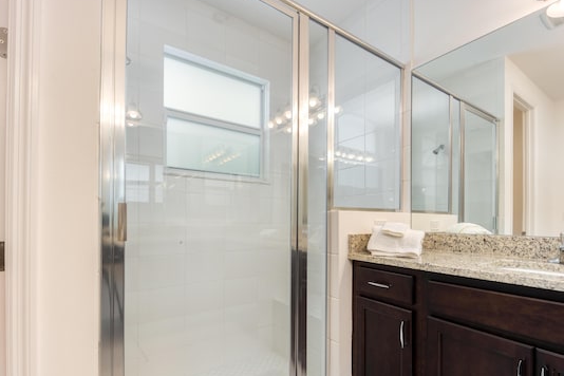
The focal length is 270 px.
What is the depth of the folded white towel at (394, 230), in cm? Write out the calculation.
Opposite edges: (380, 228), (409, 229)
Actual size ≈ 15.1 cm
Size in pixels = √((409 − 380)² + (229 − 228)²) = 29 px
Distance = focal length × actual size / size in pixels = 270 × 15.1 / 29 = 140.6 cm
